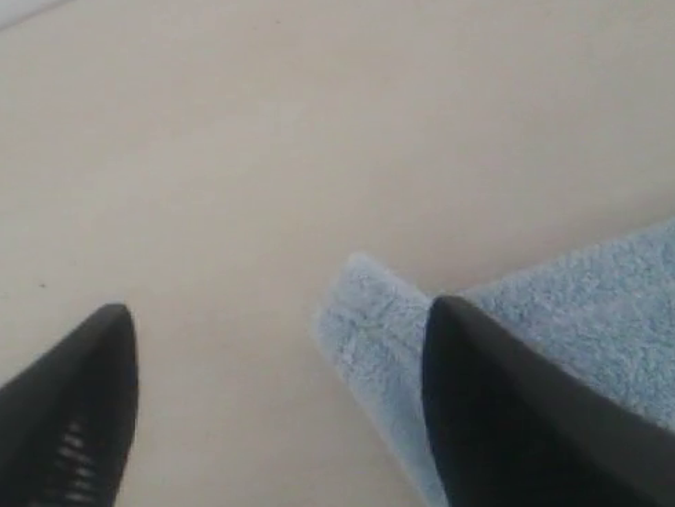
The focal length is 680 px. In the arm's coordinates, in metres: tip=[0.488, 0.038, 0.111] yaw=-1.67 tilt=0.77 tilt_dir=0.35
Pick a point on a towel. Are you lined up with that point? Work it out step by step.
Towel: at (621, 313)
Going straight down, the gripper lands at: (431, 404)
Error right in the picture ≈ 0.063 m
Error up in the picture ≈ 0.027 m
Picture right, in the arm's axes = (cos(yaw), sin(yaw)) = (cos(-1.67), sin(-1.67)) = (-0.099, -0.995)
Picture up, in the arm's axes = (-sin(yaw), cos(yaw)) = (0.995, -0.099)
Move = error right · picture right + error up · picture up = 0.063 · (-0.099, -0.995) + 0.027 · (0.995, -0.099) = (0.021, -0.065) m
New position = tip + move = (0.488, 0.038) + (0.021, -0.065) = (0.509, -0.027) m
Distance to move = √(0.021² + (-0.065)²) = 0.068 m
Lined up (within 0.02 m)? 0.068 ≥ 0.02, so no
